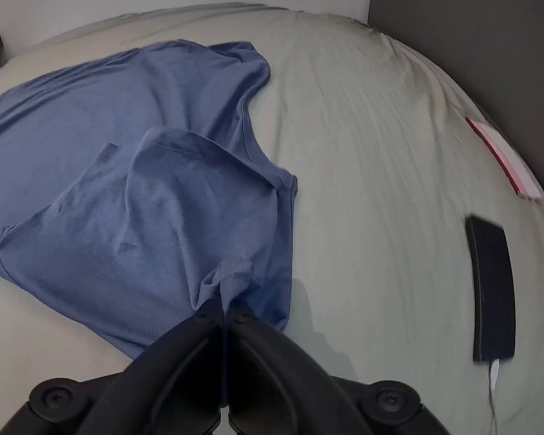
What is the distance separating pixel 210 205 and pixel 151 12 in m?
1.18

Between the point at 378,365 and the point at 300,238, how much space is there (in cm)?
11.3

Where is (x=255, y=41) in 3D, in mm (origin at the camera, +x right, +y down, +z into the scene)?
(-21, -406, 455)

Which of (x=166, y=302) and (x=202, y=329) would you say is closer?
(x=202, y=329)

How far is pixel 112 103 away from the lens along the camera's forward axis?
25.7cm

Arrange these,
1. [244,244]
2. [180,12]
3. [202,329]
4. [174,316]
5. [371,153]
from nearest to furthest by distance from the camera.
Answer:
[202,329] → [174,316] → [244,244] → [371,153] → [180,12]

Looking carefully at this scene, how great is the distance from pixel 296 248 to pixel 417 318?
0.12 m

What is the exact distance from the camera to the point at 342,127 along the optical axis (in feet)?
0.92

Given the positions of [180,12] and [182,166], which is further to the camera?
[180,12]

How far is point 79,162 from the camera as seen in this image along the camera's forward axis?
0.633 feet

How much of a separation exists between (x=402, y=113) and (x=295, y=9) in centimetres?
98.0

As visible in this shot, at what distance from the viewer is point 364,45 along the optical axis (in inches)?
22.09

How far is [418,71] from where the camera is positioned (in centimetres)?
50.1

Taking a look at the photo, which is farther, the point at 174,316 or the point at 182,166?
the point at 182,166

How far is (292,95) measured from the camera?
0.31 meters

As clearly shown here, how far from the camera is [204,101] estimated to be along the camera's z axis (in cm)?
26.5

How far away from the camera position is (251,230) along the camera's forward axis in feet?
0.58

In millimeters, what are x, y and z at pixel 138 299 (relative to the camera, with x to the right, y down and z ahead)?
(-85, 56, 135)

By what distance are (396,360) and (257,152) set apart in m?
0.22

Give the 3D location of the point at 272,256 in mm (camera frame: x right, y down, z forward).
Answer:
(0, 28, 168)

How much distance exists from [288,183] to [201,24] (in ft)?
2.25

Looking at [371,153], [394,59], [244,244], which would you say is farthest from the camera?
[394,59]

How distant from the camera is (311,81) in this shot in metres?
0.34
